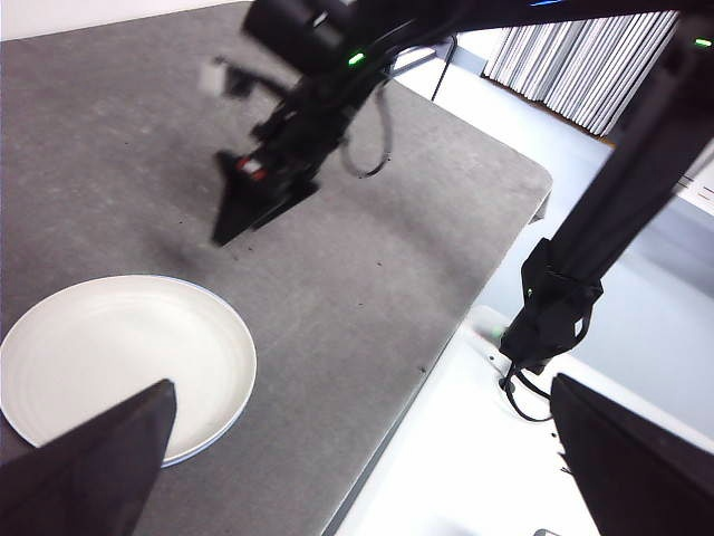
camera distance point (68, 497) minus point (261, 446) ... -36.4 centimetres
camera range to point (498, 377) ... 58.0 centimetres
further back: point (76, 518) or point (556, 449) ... point (556, 449)
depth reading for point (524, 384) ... 58.1 centimetres
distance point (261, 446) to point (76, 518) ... 38.2 centimetres
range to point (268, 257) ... 60.7 centimetres
